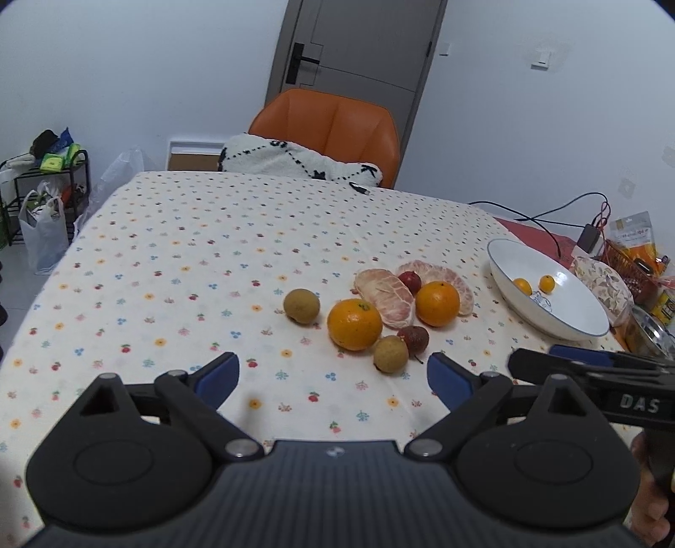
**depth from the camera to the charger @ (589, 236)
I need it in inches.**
Maybe 22.8 inches.

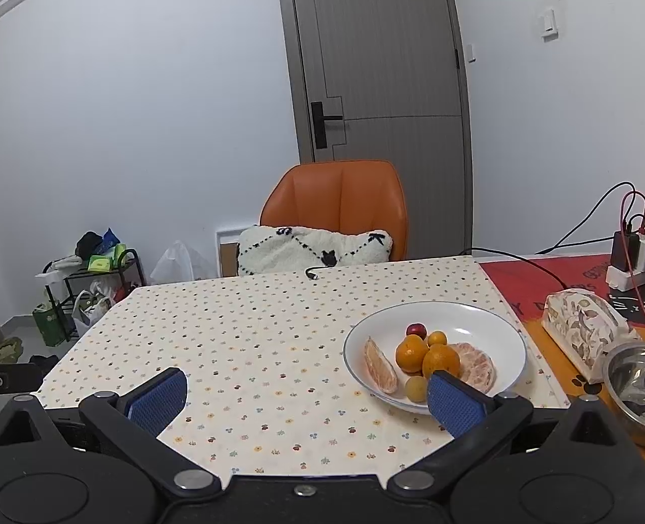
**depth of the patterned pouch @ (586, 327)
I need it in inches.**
Maybe 13.7 inches.

